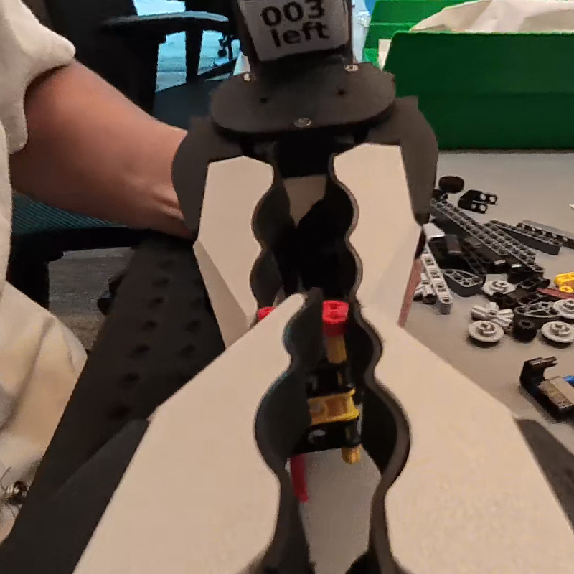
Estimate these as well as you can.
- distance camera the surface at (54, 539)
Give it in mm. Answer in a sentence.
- The camera is 74 millimetres from the surface at (54, 539).
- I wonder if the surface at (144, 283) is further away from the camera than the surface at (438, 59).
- no
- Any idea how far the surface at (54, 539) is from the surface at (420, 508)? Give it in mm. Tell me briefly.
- 48 millimetres or so.
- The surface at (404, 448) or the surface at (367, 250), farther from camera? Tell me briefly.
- the surface at (367, 250)
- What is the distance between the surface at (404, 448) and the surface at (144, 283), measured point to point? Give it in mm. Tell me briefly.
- Straight line: 267 millimetres.
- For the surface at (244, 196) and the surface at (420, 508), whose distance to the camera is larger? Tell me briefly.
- Farther: the surface at (244, 196)
